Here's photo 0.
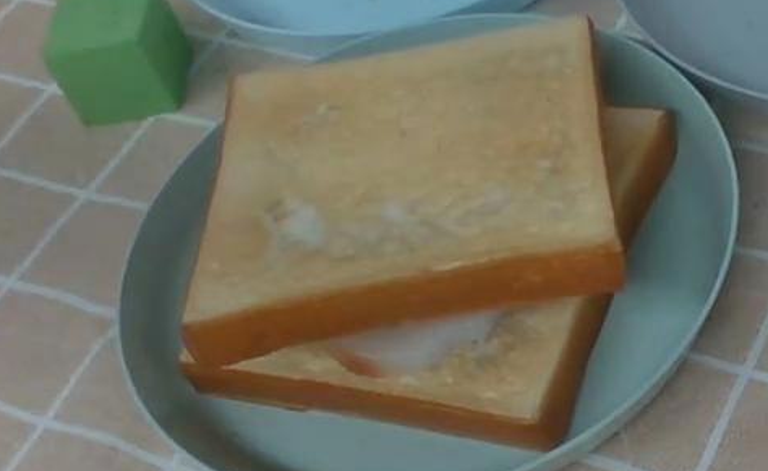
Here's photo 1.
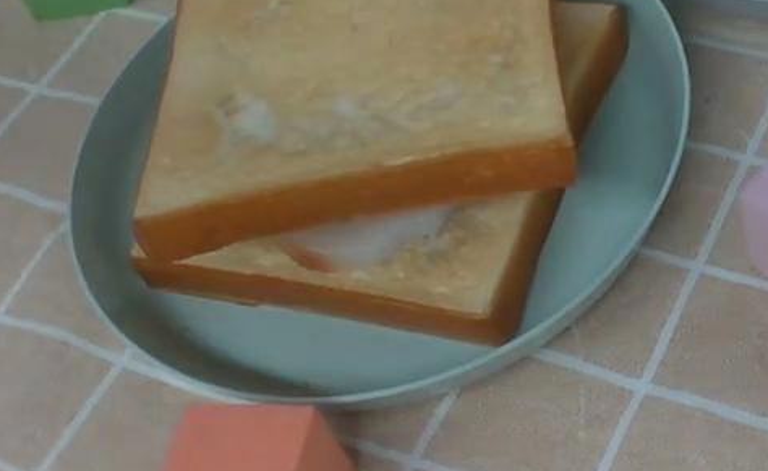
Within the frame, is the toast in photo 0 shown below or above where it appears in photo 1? Below.
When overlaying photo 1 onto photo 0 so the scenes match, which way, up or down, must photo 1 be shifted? Down.
